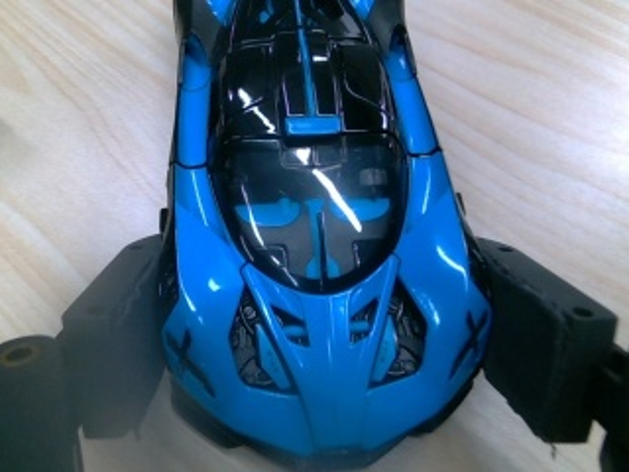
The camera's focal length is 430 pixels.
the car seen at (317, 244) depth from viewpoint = 2.9 inches.
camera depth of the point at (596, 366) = 2.6 inches.
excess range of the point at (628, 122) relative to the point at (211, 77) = 2.3 inches.
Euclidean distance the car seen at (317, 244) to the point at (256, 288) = 0.5 inches.
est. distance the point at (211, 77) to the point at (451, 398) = 2.9 inches.
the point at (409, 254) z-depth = 3.0 inches.
